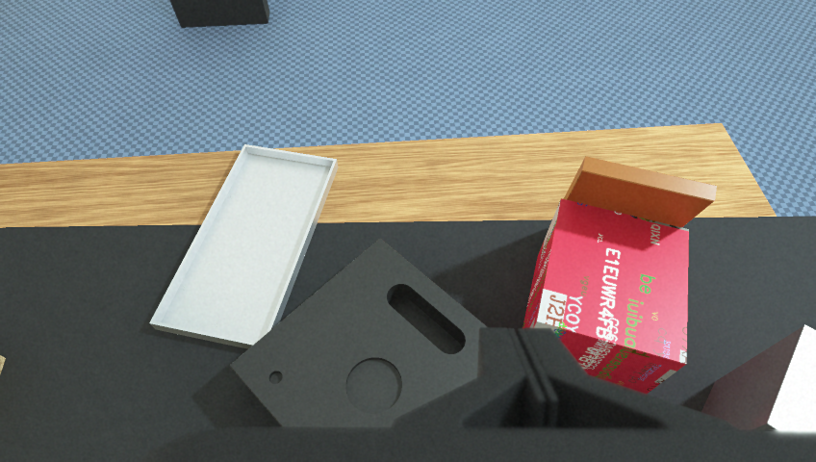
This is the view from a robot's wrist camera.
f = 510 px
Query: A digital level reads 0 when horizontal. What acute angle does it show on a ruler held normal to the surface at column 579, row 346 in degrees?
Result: 0
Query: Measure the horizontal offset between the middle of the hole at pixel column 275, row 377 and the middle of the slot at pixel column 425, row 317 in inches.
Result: 3.7
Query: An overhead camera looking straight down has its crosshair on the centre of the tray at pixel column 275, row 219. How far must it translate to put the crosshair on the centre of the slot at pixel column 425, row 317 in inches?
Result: 5.8
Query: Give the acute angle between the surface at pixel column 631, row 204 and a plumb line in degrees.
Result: 15
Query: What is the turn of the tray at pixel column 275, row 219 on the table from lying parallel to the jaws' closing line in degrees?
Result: 78
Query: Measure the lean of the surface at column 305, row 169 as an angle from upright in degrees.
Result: 90
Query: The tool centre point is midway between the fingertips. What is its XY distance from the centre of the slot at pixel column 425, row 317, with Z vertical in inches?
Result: 3.4
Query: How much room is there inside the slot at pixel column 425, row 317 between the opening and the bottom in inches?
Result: 0.8
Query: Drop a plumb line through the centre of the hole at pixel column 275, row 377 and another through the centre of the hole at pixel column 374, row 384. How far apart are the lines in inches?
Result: 2.2
